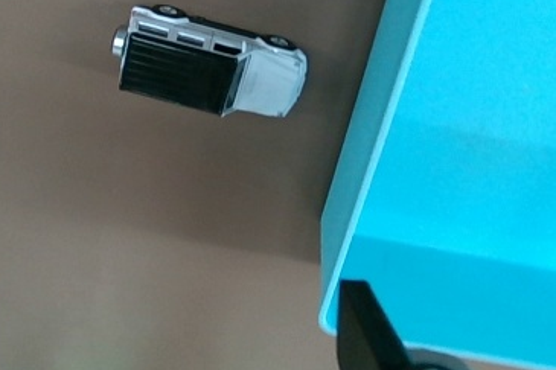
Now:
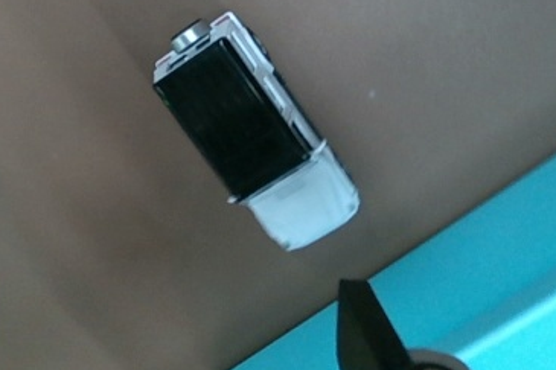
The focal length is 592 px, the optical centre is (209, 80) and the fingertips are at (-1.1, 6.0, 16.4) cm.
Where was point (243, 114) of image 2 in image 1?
[176, 66]
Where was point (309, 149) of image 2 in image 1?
[236, 54]
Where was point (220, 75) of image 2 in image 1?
[146, 55]
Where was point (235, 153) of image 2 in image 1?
[193, 90]
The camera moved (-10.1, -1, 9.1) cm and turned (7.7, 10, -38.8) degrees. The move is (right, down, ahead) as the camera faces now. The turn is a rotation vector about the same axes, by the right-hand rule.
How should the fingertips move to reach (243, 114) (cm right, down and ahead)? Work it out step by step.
Match in image 1: (176, 66)
Lens distortion: small
Corrected for the turn = (176, 66) rotated by (-7.7, -10, 38.8) degrees = (68, 88)
Parallax in x = 68 - 243 = -175 px
Pixels from centre = 68 - 209 = -141 px
Depth = (focal length · move right - pixels from centre · move ahead) / parallax = (592 · (-10.1) - (-141) · 9.1) / (-175) = (-5979.2 - (-1283.1)) / (-175) = -4696.1 / (-175) = 26.8 cm
Right of the camera = (x - centre x) · depth / focal length = (243 - 209) · 26.8 / 592 = 1.5 cm
Down from the camera = (y - centre y) · depth / focal length = (114 - 80) · 26.8 / 592 = 1.5 cm
From the fingertips = (right, down, depth) - fingertips = (1.5, 1.5, 26.8) - (-1.1, 6.0, 16.4) = (2.6, -4.5, 10.4) cm
Between the fingers? no
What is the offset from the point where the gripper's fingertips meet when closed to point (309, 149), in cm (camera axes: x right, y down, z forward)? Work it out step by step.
Match in image 1: (236, 54)
Lens distortion: small
Corrected for the turn = (236, 54) rotated by (-7.7, -10, 38.8) degrees = (124, 117)
Parallax in x = 124 - 309 = -185 px
Pixels from centre = 124 - 209 = -85 px
Depth = (focal length · move right - pixels from centre · move ahead) / parallax = (592 · (-10.1) - (-85) · 9.1) / (-185) = (-5979.2 - (-773.5)) / (-185) = -5205.7 / (-185) = 28.1 cm
Right of the camera = (x - centre x) · depth / focal length = (309 - 209) · 28.1 / 592 = 4.7 cm
Down from the camera = (y - centre y) · depth / focal length = (149 - 80) · 28.1 / 592 = 3.3 cm
From the fingertips = (right, down, depth) - fingertips = (4.7, 3.3, 28.1) - (-1.1, 6.0, 16.4) = (5.8, -2.7, 11.7) cm
Between the fingers? no
